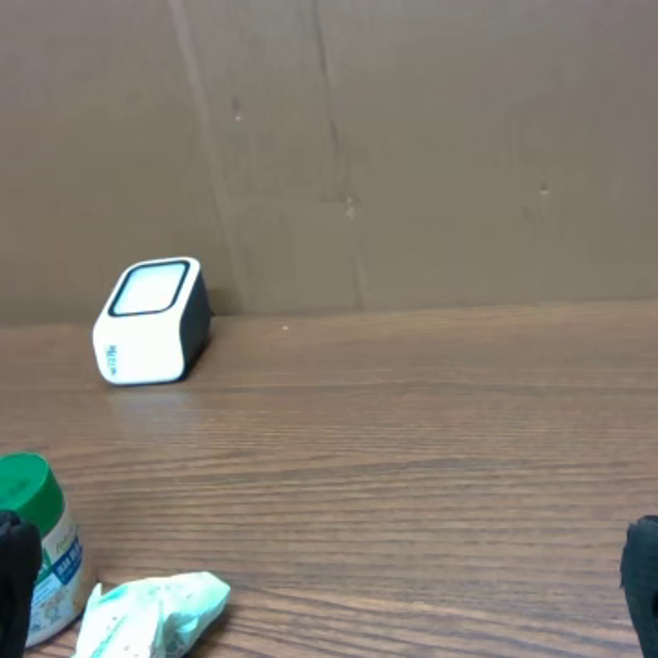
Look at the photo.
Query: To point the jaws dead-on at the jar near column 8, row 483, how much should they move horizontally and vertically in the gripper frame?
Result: Move the gripper 178 millimeters left and 134 millimeters down.
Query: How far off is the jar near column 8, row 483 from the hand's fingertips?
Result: The jar near column 8, row 483 is 284 millimeters away.
